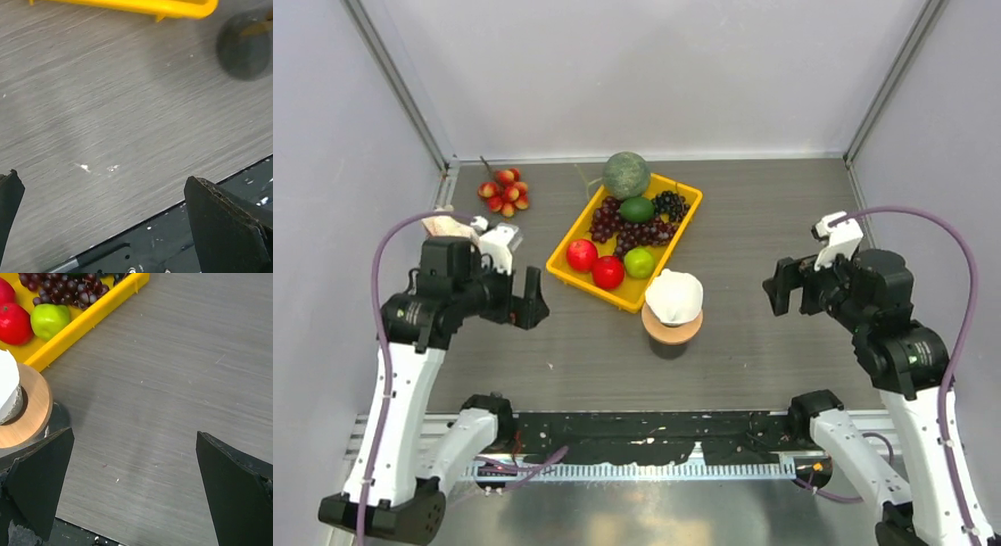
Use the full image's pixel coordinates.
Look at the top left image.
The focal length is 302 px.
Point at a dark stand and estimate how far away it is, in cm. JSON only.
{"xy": [244, 43], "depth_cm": 39.7}
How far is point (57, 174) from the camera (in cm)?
36.8
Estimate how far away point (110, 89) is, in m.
0.370
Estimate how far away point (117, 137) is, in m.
0.379
